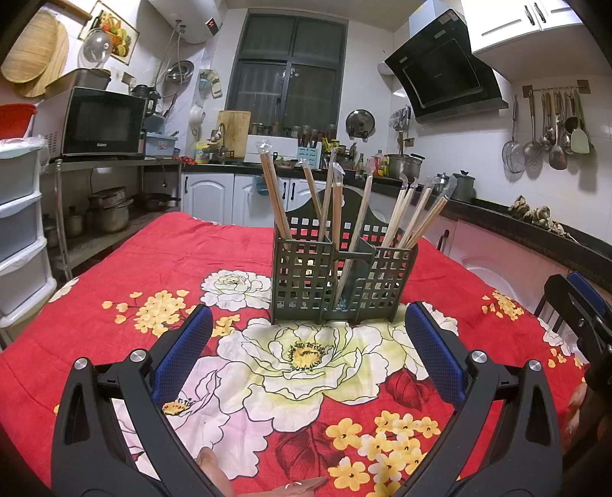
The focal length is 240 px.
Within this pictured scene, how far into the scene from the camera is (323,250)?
0.260 m

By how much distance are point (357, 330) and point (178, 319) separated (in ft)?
0.721

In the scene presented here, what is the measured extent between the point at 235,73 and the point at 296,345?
2.632 meters

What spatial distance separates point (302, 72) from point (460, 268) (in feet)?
8.080

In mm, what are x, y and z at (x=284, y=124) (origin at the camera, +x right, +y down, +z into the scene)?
(-210, -1200, 2161)

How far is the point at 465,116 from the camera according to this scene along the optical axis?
1068mm

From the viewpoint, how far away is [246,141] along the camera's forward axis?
2055 mm

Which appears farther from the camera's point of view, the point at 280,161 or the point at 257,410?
the point at 280,161

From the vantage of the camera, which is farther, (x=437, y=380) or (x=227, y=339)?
(x=227, y=339)

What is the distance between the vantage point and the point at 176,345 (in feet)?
0.245

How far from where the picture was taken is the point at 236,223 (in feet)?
5.736

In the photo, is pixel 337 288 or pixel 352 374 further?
pixel 337 288

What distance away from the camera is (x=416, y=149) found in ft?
5.543

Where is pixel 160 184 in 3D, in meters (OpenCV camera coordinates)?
(-1.124, -0.455, 1.543)

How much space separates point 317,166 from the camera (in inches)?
86.31

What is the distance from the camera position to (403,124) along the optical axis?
72.18 inches

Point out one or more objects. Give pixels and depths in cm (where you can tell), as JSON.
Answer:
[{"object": "dark green lattice utensil holder", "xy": [340, 281], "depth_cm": 28.3}, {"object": "red flowered tablecloth", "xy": [115, 275], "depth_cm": 29.0}, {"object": "microwave", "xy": [100, 122]}]

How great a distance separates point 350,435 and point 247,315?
0.614 ft
